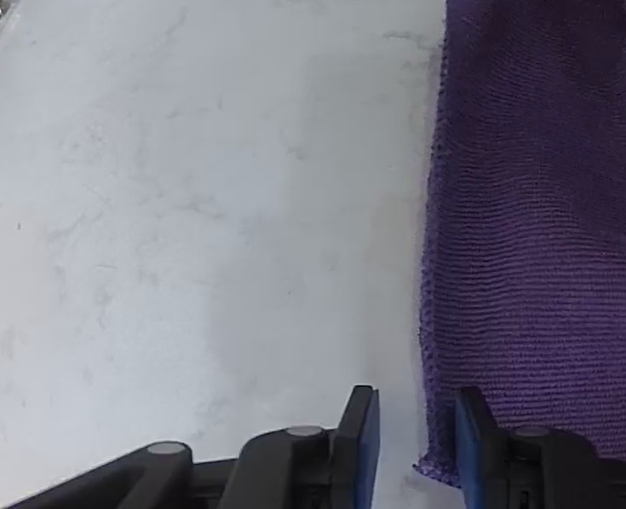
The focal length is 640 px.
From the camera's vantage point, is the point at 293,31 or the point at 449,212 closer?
the point at 449,212

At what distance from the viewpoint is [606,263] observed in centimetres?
16.0

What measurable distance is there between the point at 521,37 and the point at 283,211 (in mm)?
100

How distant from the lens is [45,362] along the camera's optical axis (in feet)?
0.65

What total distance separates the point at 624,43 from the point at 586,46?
15 mm

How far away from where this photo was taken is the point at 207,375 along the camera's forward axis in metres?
0.18

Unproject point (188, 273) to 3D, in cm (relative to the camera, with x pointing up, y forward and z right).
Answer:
(-0.6, 20.1, -4.0)

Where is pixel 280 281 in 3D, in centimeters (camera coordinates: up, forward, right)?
(-0.8, 19.3, -1.0)

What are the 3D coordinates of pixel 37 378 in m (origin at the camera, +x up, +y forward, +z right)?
(-0.040, 0.196, -0.093)

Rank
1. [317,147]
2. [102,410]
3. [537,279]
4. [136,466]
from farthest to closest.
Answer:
[317,147], [102,410], [537,279], [136,466]

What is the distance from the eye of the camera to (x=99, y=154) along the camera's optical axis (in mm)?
231

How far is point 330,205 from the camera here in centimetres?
20.2

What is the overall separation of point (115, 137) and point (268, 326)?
101 mm

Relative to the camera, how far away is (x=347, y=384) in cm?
17.6

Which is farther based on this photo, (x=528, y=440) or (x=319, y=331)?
(x=319, y=331)

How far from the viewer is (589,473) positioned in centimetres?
8.4

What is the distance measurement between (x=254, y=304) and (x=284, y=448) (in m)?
0.10

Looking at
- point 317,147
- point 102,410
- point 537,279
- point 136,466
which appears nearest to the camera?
point 136,466

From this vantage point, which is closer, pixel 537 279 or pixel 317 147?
pixel 537 279

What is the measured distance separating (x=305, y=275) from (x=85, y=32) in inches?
6.49

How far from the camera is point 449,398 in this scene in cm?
15.8

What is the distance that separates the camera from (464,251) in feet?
0.56

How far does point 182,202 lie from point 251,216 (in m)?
0.03
